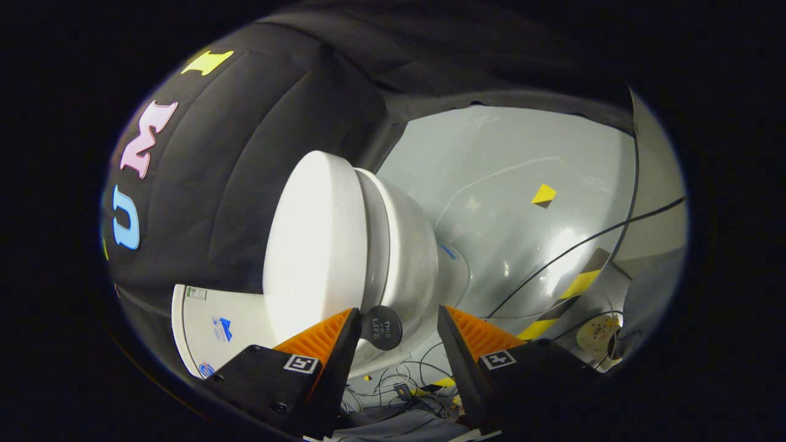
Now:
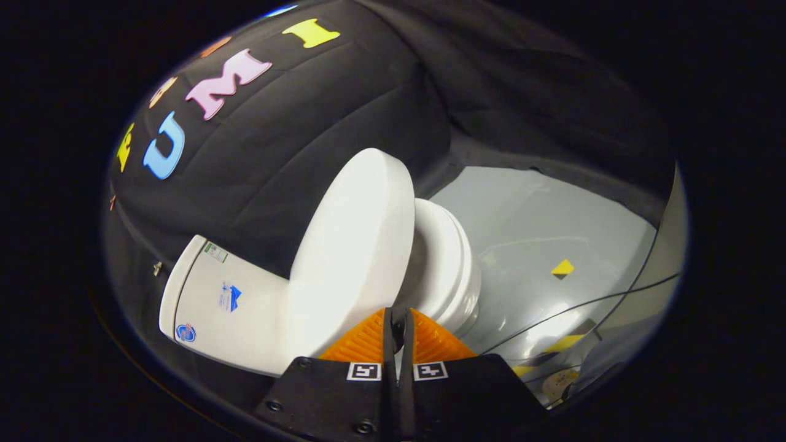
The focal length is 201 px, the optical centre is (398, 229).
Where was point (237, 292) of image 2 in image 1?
[226, 322]
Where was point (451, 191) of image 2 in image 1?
[401, 149]
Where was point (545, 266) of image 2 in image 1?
[525, 197]
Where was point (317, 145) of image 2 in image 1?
[248, 155]
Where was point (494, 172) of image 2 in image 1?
[437, 119]
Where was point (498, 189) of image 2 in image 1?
[446, 134]
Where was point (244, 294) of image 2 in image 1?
[233, 322]
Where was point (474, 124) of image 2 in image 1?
[398, 80]
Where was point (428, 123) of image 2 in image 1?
[350, 93]
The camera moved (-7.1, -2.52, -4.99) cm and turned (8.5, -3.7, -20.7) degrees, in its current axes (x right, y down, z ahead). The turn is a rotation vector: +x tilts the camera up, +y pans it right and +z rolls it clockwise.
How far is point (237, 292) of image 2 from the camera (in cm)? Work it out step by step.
Match in image 1: (226, 322)
Lens distortion: too large to triangulate
Estimated depth ~ 32.0 cm
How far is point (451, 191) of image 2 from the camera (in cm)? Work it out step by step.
Match in image 1: (401, 149)
Lens distortion: too large to triangulate
Estimated depth ~ 94.9 cm
